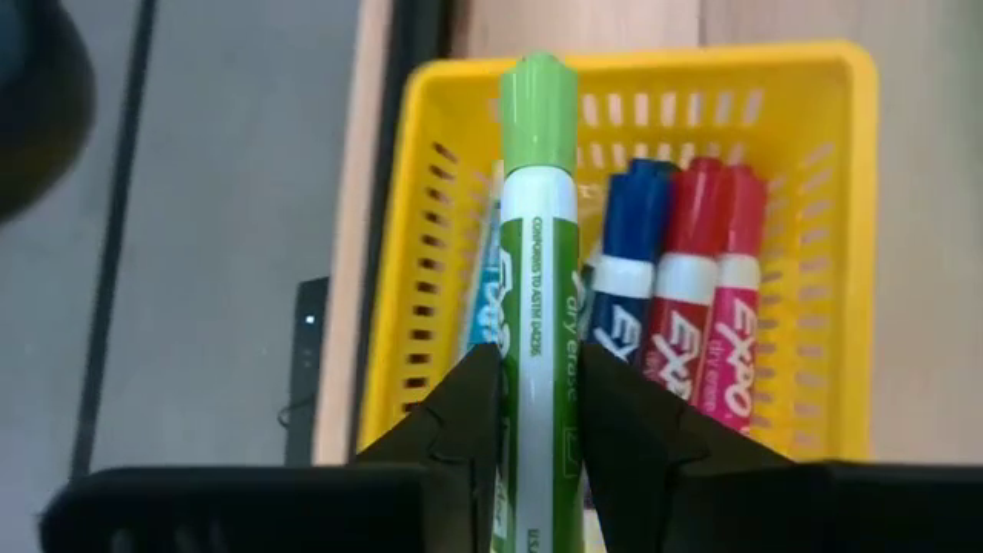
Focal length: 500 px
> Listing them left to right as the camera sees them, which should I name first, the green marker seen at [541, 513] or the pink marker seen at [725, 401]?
the green marker
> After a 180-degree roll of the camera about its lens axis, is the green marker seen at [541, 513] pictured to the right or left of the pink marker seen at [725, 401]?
right
